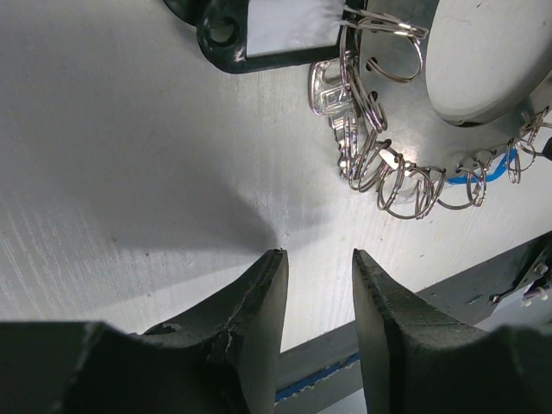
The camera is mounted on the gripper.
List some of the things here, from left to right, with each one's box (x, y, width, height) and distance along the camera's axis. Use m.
1. silver metal ring: [339, 27, 48, 106]; 0.132 m
2. silver metal ring: [341, 6, 87, 78]; 0.113 m
3. silver metal ring: [348, 130, 43, 62]; 0.145 m
4. silver metal ring: [385, 166, 50, 54]; 0.192 m
5. silver metal ring: [416, 166, 31, 53]; 0.184 m
6. silver metal ring: [466, 158, 23, 49]; 0.216 m

